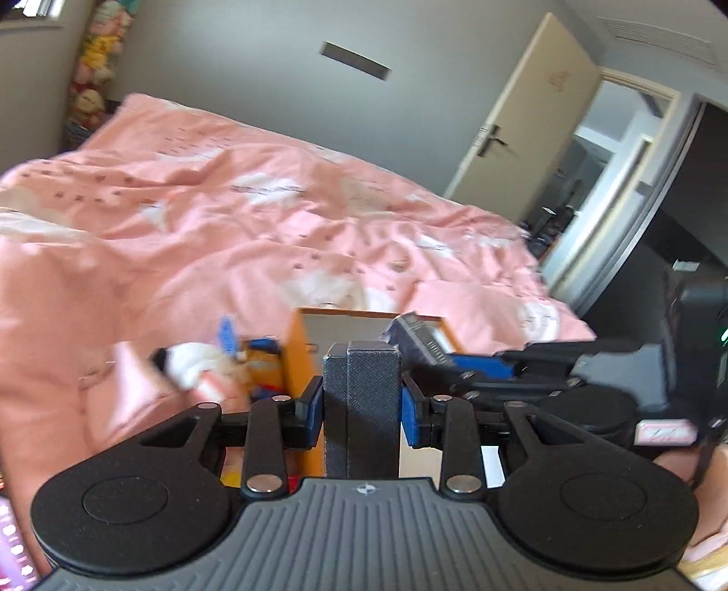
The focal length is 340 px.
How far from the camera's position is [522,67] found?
1626mm

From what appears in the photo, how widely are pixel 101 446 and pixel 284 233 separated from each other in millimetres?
538

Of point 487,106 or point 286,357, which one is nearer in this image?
point 286,357

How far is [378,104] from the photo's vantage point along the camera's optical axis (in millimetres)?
1788

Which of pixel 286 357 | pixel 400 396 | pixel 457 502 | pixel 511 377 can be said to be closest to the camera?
pixel 457 502

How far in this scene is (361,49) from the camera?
5.060 feet

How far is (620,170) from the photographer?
8.022 ft

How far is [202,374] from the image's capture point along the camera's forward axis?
0.262 m

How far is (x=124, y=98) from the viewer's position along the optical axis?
51.36 inches

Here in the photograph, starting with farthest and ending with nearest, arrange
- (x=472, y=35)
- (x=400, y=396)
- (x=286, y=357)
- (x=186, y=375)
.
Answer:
(x=472, y=35)
(x=286, y=357)
(x=186, y=375)
(x=400, y=396)

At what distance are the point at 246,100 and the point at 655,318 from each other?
263.2cm

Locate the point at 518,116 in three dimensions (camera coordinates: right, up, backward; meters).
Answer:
(1.019, 1.260, -1.857)

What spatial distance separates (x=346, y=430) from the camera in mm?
125

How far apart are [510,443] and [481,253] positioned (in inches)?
42.40

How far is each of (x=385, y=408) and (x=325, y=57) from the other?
2.024m

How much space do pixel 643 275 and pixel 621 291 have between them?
0.190m

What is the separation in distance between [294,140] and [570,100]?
2125 millimetres

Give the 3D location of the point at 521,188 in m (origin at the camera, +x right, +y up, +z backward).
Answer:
(1.173, 0.869, -2.265)

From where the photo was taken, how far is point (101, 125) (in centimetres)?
126.8

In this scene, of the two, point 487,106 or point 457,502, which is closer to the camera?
point 457,502

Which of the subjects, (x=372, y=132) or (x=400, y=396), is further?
(x=372, y=132)

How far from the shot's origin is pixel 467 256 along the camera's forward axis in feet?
3.337

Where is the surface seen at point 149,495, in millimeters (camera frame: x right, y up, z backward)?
(-42, -37, -48)
